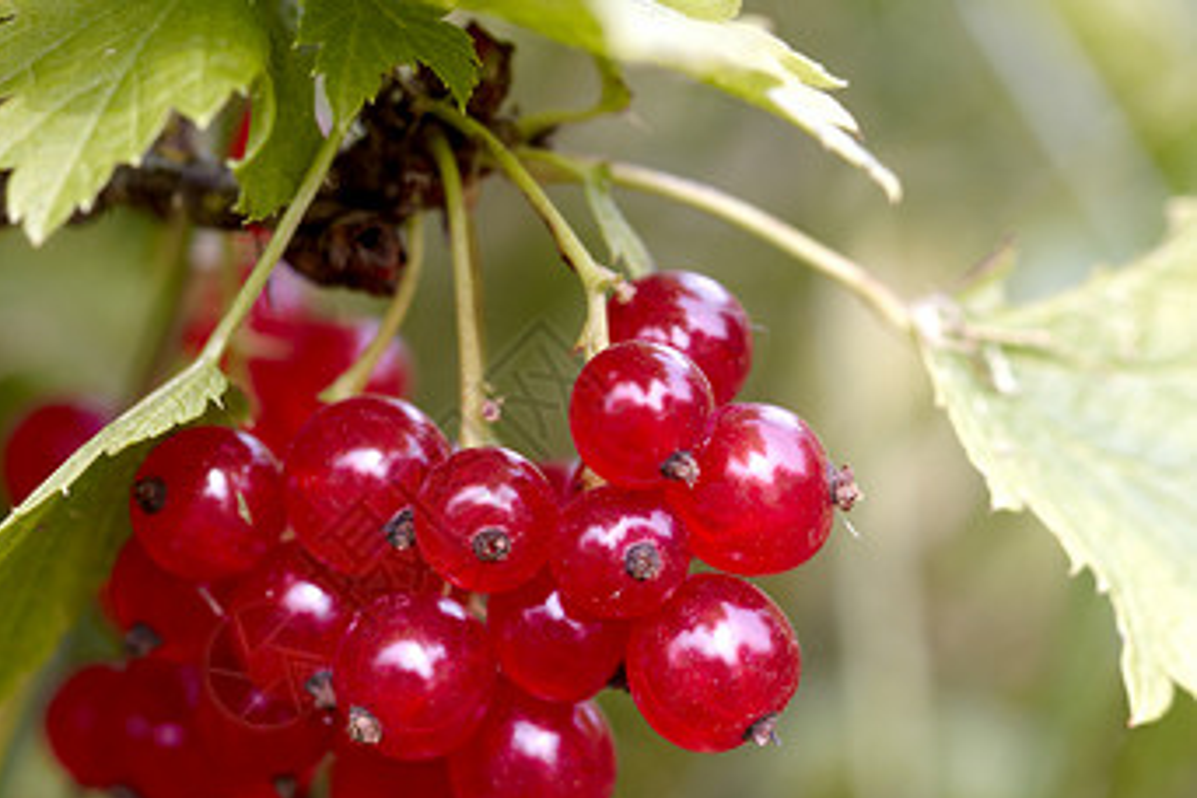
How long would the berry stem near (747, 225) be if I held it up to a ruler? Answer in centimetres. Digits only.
2.4
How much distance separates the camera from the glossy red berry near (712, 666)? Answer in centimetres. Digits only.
11.4
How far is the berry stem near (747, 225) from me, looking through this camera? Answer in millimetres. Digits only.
135
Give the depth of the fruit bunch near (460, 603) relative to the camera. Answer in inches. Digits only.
4.7
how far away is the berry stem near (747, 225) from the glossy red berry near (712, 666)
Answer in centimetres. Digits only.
3.2
